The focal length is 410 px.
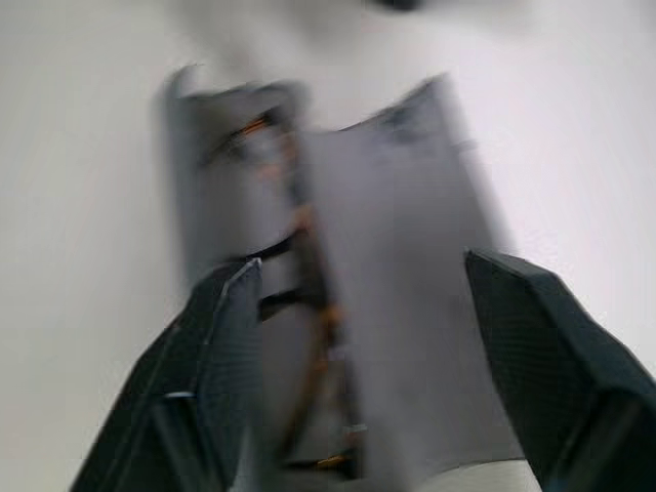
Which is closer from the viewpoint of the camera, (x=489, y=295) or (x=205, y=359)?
(x=205, y=359)

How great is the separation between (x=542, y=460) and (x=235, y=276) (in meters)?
0.064

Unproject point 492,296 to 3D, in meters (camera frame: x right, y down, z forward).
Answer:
(0.036, 0.011, 0.087)

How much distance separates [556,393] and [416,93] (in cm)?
14.7

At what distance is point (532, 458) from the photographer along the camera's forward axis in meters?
0.072

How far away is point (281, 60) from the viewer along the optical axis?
0.193 m

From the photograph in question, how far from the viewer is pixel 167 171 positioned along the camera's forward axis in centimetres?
15.1

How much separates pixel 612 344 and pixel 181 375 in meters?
0.066

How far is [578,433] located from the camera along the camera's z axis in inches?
2.39

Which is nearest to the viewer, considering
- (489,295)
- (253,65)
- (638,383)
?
(638,383)

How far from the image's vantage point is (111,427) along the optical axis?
56mm

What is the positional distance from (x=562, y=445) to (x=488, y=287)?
34 mm

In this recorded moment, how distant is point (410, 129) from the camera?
18.1 cm

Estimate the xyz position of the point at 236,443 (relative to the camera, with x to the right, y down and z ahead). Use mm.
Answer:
(-16, 35, 72)

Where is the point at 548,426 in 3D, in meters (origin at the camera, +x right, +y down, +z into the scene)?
(0.038, 0.030, 0.067)

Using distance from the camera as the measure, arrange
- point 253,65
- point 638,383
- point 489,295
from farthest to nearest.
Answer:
point 253,65
point 489,295
point 638,383

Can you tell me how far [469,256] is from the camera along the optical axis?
3.93 inches

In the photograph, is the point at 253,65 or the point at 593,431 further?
the point at 253,65

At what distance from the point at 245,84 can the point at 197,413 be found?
0.510ft

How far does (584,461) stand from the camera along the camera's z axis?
61 millimetres

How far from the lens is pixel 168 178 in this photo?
5.89 inches
